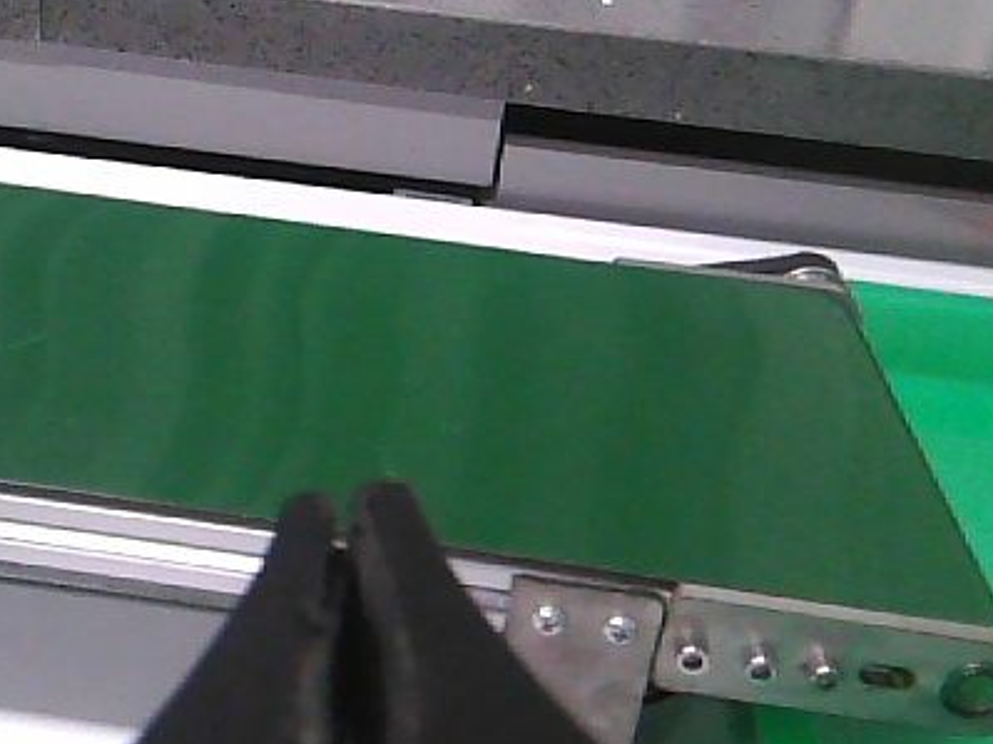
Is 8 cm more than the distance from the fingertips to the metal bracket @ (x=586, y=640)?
nope
